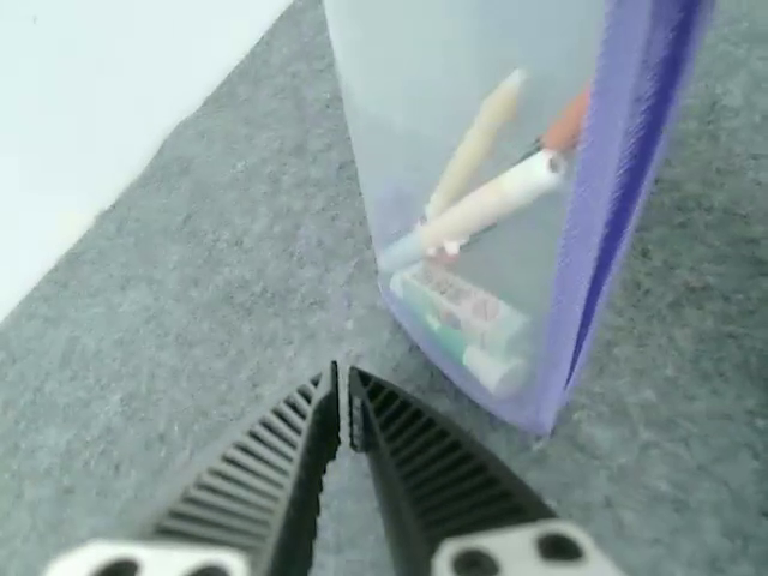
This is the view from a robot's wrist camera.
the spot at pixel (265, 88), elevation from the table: 0 cm
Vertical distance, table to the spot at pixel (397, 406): 13 cm
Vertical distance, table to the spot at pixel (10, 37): 13 cm
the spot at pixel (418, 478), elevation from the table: 14 cm
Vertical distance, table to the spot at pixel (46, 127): 7 cm
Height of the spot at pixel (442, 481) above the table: 14 cm
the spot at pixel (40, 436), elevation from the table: 0 cm
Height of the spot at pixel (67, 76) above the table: 9 cm
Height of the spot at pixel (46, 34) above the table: 11 cm
